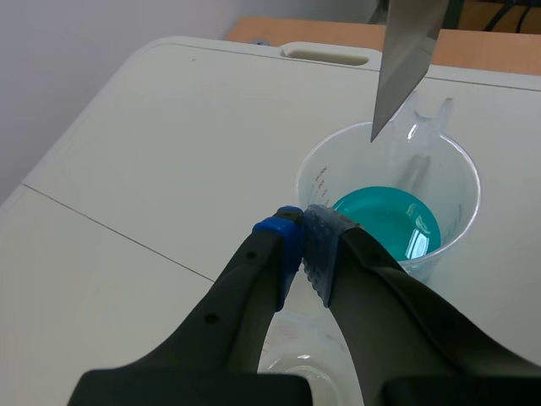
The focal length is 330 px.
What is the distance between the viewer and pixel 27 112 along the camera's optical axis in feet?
1.663

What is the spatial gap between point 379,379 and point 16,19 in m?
0.627

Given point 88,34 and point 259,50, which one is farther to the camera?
point 88,34

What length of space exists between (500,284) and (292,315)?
0.142m

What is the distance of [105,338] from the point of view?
0.276 metres

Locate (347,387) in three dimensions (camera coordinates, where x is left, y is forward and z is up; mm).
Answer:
(-47, 212, -115)

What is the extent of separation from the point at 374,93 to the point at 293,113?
82 mm

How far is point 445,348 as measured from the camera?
6.0cm

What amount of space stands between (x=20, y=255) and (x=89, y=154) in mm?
132

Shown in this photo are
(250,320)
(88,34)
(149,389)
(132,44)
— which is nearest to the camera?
(149,389)

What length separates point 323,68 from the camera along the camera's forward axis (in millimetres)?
369

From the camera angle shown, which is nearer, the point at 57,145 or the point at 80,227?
the point at 80,227

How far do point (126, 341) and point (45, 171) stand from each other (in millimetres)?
254

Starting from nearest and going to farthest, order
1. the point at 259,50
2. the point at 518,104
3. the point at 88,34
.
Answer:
the point at 518,104, the point at 259,50, the point at 88,34

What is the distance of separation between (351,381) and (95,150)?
0.365 m

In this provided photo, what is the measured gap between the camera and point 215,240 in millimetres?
294

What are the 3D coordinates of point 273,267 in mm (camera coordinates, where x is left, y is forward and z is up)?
(0, 99, -17)

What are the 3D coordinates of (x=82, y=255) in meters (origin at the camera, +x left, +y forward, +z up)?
(0.187, 0.324, -0.046)

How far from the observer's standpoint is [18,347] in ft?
0.960

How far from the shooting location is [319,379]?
0.219m

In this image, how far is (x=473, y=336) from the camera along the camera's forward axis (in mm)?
64

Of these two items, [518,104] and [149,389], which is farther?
[518,104]

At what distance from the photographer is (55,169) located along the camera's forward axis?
0.394 meters
